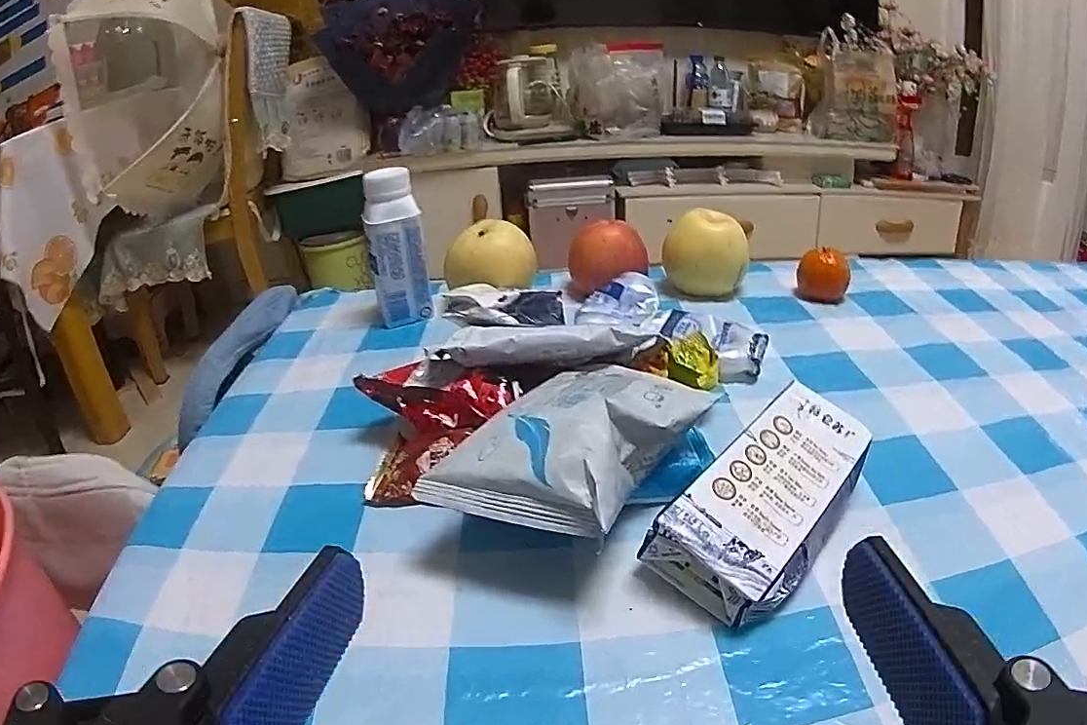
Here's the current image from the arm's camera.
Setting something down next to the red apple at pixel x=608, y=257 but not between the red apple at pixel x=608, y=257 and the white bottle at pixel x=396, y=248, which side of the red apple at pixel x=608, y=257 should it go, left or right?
right
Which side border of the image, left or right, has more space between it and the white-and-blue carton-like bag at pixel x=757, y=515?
left
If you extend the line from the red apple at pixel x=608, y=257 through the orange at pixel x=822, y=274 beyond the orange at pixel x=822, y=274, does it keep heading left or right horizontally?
right
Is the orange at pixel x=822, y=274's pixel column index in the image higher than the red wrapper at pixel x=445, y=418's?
yes
